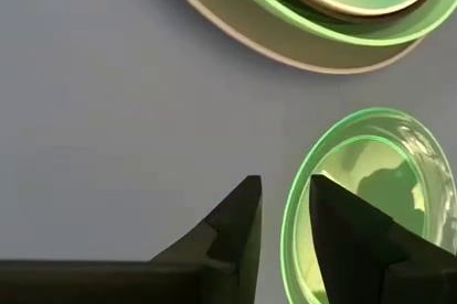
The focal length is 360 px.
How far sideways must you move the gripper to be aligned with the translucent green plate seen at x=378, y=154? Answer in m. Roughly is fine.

right: 0.07 meters

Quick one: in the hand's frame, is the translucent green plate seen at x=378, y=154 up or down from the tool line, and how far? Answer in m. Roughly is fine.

down: 0.04 meters

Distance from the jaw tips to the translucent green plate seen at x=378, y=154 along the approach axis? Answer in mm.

~121 millimeters

